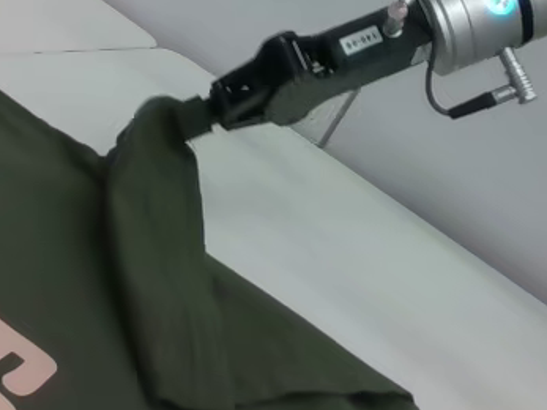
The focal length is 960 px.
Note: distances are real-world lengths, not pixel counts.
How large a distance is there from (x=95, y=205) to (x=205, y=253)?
2.69 inches

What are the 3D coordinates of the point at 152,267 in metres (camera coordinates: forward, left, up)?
(0.497, 0.063, -0.032)

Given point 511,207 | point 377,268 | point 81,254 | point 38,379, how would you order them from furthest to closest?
point 511,207 → point 377,268 → point 81,254 → point 38,379

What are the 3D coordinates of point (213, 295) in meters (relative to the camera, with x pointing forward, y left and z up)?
(0.517, 0.032, -0.049)

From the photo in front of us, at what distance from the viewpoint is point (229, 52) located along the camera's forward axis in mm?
906

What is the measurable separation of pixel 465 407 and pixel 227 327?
0.168 metres

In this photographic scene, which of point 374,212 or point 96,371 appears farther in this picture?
point 374,212

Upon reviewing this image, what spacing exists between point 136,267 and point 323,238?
0.233 meters

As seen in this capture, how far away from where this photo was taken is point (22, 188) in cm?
51.7

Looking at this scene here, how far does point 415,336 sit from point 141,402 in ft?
0.863

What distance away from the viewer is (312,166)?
82.9 cm

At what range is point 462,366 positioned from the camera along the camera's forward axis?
632 mm

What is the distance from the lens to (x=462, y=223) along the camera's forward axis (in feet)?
2.822

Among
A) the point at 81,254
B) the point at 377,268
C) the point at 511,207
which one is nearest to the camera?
the point at 81,254

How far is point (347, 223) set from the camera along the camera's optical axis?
0.752 m

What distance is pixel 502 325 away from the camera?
73.7 centimetres

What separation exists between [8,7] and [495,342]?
46.0cm

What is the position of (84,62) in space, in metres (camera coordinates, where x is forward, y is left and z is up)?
(0.749, 0.150, 0.113)

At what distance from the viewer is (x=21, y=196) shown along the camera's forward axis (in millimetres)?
508

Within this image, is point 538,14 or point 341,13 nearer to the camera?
point 538,14

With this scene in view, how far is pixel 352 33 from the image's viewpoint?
51.3 centimetres

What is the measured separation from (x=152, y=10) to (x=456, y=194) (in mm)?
340

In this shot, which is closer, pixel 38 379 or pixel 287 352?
pixel 38 379
